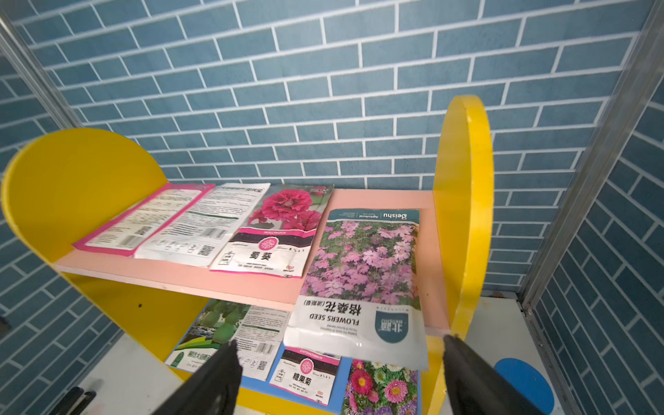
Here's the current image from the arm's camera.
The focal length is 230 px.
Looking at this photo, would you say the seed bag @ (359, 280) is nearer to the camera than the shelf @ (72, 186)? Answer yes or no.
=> Yes.
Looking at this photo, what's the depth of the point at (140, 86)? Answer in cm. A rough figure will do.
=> 53 cm.
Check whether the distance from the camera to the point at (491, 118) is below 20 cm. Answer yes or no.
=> No.
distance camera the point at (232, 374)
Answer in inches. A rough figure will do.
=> 4 in.
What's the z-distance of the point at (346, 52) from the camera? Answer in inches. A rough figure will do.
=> 17 in.
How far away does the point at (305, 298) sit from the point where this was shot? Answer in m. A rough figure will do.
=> 0.22 m.
